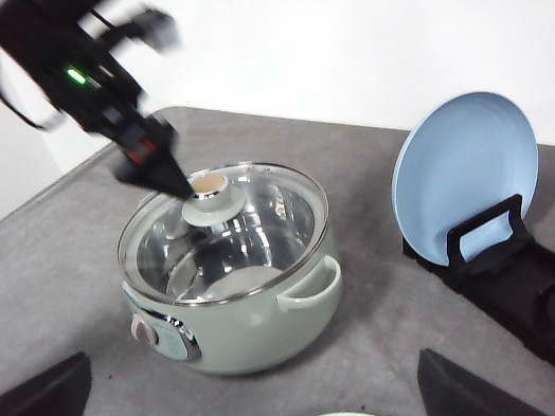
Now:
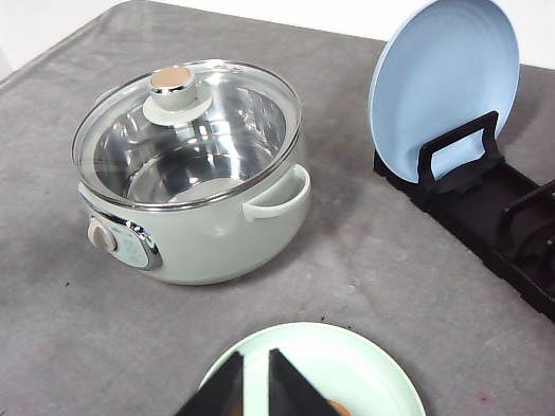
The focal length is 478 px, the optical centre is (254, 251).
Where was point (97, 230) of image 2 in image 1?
[140, 325]
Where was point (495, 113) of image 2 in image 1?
[518, 196]
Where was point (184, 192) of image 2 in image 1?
[220, 281]
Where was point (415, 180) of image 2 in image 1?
[445, 263]
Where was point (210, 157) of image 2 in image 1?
[243, 247]
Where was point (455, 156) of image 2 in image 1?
[484, 237]
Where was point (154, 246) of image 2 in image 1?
[192, 338]
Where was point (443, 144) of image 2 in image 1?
[470, 228]
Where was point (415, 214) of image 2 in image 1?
[449, 296]
